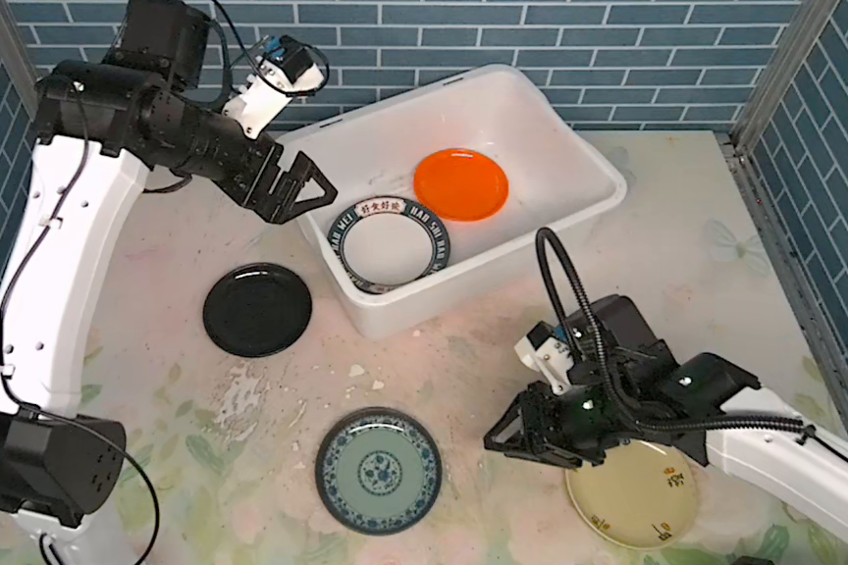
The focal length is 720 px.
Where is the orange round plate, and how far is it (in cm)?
(456, 184), 115.3 cm
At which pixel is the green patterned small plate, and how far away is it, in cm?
(378, 471), 87.0 cm
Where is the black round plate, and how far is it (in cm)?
(251, 309), 99.4 cm
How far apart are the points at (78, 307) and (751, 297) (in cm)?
94.3
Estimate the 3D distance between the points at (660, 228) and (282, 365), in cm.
62.1
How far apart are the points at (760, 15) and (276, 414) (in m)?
0.91
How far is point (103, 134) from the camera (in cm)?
48.1
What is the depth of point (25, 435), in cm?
43.0
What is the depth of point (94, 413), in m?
0.93
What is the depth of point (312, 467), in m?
0.87
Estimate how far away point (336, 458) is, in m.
0.88
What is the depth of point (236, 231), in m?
1.10
